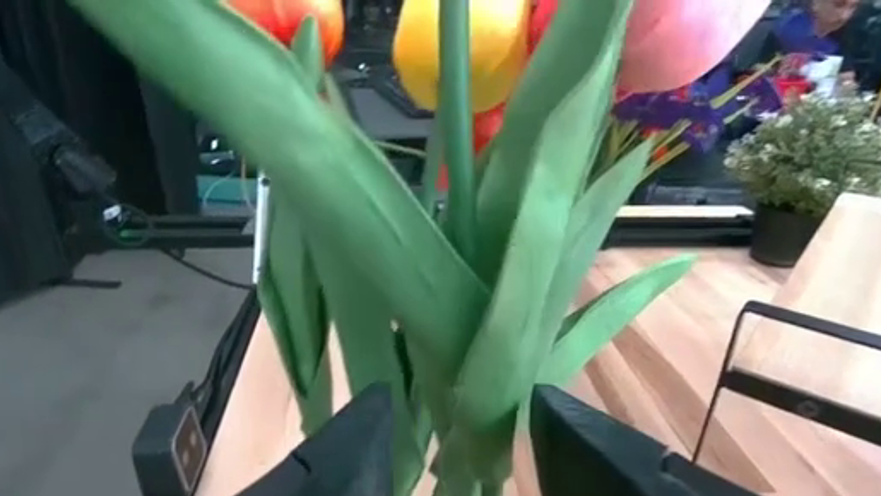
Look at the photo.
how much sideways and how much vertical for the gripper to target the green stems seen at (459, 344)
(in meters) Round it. 0.00 to the left, 0.01 up
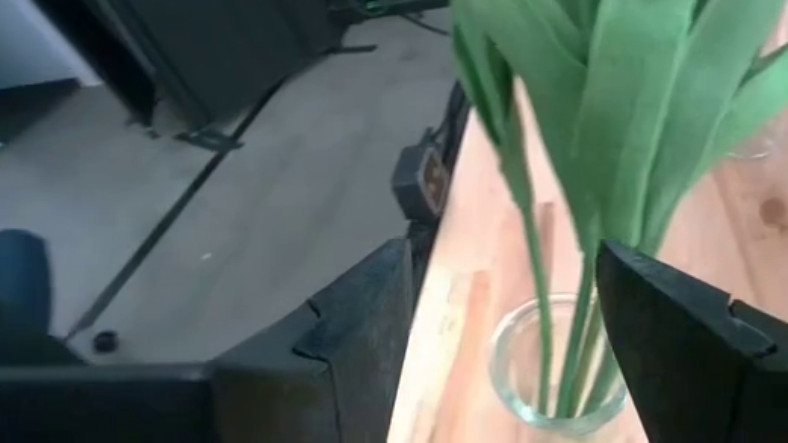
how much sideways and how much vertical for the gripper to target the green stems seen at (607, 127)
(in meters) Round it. 0.03 to the right, 0.02 up
